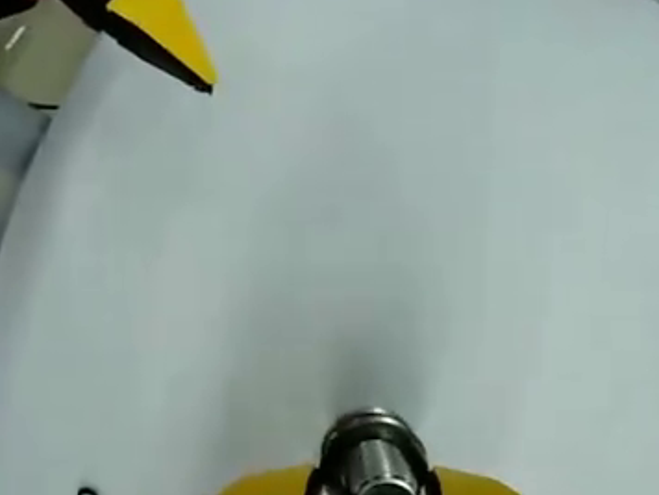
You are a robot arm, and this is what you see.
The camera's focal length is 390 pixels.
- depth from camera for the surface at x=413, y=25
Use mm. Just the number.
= 197
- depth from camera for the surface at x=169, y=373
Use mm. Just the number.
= 153
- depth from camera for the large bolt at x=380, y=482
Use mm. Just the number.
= 83
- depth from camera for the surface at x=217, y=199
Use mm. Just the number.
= 172
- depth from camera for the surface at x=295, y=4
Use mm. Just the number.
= 205
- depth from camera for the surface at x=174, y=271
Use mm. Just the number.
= 165
